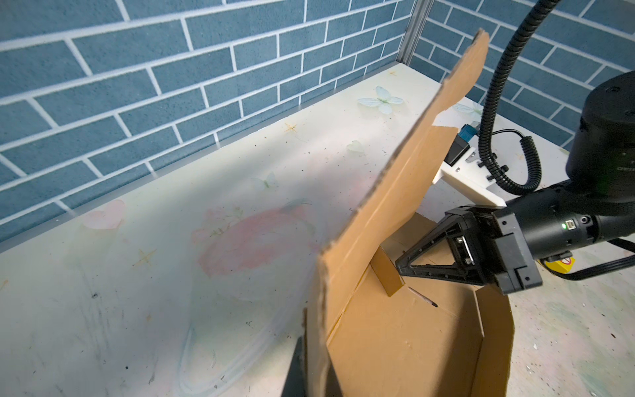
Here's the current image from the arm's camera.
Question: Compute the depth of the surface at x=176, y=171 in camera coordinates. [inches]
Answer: About 14.8 inches.

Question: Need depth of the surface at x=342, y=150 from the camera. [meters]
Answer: About 0.437 meters.

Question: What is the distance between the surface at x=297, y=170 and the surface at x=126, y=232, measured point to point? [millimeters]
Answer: About 268 millimeters.

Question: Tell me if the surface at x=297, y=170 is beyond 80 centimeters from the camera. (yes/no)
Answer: No.

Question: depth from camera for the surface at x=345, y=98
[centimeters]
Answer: About 53.6 centimeters.

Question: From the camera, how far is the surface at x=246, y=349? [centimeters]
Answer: About 25.0 centimeters.

